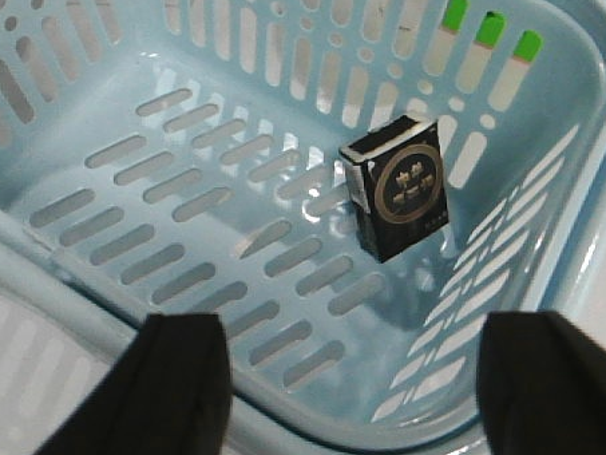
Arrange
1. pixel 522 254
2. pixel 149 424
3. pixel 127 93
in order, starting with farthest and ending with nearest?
pixel 127 93
pixel 522 254
pixel 149 424

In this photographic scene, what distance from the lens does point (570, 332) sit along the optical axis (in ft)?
0.335

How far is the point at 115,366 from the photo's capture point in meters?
0.100

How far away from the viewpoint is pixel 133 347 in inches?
4.14

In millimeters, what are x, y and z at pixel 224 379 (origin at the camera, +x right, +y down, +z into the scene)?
(-13, 25, 111)

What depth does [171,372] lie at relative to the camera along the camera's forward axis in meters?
0.098

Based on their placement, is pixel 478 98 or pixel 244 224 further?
pixel 244 224

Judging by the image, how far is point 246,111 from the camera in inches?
17.19

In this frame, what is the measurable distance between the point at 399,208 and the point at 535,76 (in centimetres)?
10.6

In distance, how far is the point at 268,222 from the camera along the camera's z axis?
0.403m

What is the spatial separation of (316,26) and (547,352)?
11.41 inches

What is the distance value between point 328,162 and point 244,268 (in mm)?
89

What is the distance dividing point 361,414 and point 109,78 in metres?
0.264

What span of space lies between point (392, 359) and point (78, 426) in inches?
11.81

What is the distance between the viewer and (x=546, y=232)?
21.4 cm

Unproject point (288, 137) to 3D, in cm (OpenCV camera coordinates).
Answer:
(-1.0, -5.9, 43.0)

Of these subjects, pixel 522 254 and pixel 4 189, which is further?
pixel 4 189

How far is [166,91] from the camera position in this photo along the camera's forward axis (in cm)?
44.0

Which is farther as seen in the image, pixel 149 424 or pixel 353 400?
pixel 353 400

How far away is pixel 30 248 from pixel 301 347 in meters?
0.197

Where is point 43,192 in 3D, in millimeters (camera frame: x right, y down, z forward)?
(-154, -22, 404)

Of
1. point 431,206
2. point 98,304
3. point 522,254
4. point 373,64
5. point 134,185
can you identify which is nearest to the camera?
point 98,304

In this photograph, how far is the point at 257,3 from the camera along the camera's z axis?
369mm
